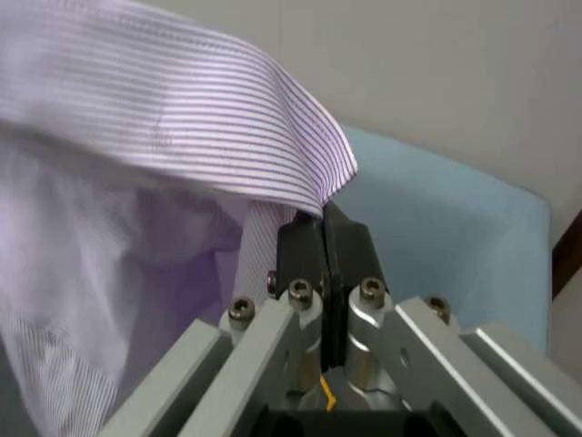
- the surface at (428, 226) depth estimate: 699 millimeters
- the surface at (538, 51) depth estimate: 584 millimeters
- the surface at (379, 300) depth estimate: 88 millimeters
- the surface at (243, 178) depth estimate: 114 millimeters
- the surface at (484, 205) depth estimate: 648 millimeters
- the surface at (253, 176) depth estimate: 114 millimeters
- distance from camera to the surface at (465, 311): 687 millimeters
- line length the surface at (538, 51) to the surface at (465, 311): 431 millimeters
